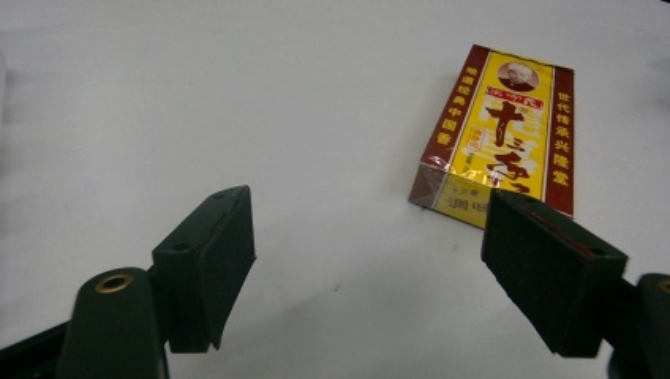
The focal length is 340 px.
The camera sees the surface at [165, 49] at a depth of 0.229 m.
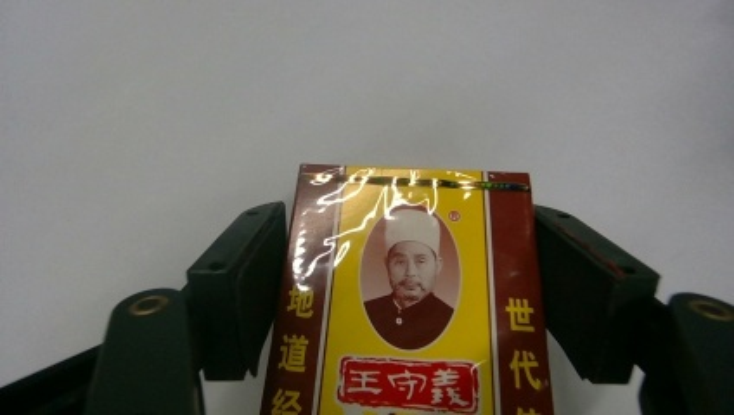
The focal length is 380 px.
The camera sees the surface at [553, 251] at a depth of 0.077 m.
